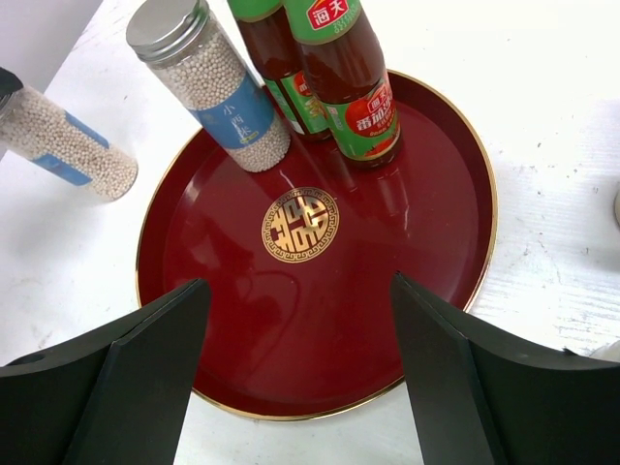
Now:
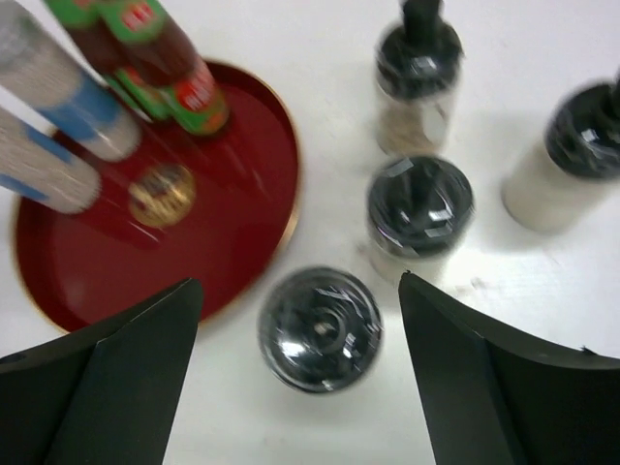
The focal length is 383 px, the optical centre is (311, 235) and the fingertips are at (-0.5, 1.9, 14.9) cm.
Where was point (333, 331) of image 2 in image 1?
out of view
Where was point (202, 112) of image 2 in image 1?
[371, 137]
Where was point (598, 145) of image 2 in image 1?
out of view
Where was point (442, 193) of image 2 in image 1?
out of view
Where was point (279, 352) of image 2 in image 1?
out of view
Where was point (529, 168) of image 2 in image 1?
out of view
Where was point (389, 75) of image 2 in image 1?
out of view
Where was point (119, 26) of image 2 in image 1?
[301, 20]
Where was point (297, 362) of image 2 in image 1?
out of view
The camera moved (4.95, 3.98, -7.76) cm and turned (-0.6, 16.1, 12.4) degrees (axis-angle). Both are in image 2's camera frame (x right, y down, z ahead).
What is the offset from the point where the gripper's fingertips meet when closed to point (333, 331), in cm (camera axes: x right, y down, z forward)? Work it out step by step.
Match in image 1: out of view, so can't triangulate
Estimated depth ≈ 18.6 cm
Right of the camera = (x - centre x) * depth / focal length = (333 - 311) * 18.6 / 383 = 1.1 cm
Down from the camera = (y - centre y) * depth / focal length = (331 - 235) * 18.6 / 383 = 4.7 cm
From the fingertips = (right, down, depth) - fingertips = (1.1, 4.7, 18.6) - (-0.5, 1.9, 14.9) = (1.6, 2.8, 3.7) cm
Would closing now pinch that exact spot? no
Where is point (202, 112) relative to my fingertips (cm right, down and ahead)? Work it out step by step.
Match in image 1: (371, 137)
Lens distortion: small
With the camera's turn undone = (371, 137) rotated by (0.6, -16.1, -12.4) degrees = (240, 133)
Parallax in x = 240 - 202 = 38 px
Pixels from centre = 240 - 311 = -71 px
Depth = (focal length * move right - pixels from centre * move ahead) / parallax = (383 * 4.95 - (-71) * (-7.76)) / 38 = (1895.85 - 550.96) / 38 = 1344.89 / 38 = 35.4 cm
Right of the camera = (x - centre x) * depth / focal length = (202 - 311) * 35.4 / 383 = -10.1 cm
Down from the camera = (y - centre y) * depth / focal length = (112 - 235) * 35.4 / 383 = -11.4 cm
From the fingertips = (right, down, depth) - fingertips = (-10.1, -11.4, 35.4) - (-0.5, 1.9, 14.9) = (-9.6, -13.3, 20.5) cm
Would closing now pinch that exact spot? no
